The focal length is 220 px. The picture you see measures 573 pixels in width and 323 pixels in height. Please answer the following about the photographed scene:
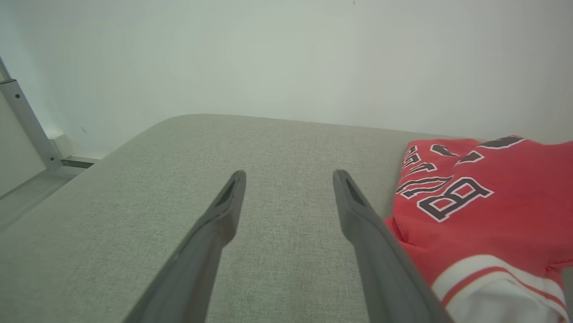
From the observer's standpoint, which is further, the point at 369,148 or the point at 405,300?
the point at 369,148

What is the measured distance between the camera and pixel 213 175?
0.30 m

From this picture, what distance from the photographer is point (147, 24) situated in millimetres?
580

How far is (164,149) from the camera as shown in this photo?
1.176 feet

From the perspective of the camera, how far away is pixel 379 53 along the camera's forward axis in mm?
563

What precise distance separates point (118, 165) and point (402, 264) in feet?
1.27

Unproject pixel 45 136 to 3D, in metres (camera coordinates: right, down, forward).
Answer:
(-0.821, -0.121, 0.694)

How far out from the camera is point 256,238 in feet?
0.72

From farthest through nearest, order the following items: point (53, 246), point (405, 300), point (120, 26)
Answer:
point (120, 26)
point (53, 246)
point (405, 300)

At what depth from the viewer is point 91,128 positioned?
2.518ft

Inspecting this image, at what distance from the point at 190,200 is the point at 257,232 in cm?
9.4

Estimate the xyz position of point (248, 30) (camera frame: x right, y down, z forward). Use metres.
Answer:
(-0.102, -0.373, 0.568)

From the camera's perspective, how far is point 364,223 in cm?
7.9

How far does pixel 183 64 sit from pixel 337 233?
656 millimetres

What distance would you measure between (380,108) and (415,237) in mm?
536

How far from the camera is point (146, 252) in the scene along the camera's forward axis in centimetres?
20.3

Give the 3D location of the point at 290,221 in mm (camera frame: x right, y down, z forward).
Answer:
(4, 54, 237)

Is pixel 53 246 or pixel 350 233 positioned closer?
pixel 350 233

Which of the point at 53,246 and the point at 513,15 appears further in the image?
the point at 513,15

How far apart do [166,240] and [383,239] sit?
0.21 meters

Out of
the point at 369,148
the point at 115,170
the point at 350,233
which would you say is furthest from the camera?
the point at 369,148

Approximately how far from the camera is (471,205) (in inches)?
8.05

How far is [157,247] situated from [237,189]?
0.545ft
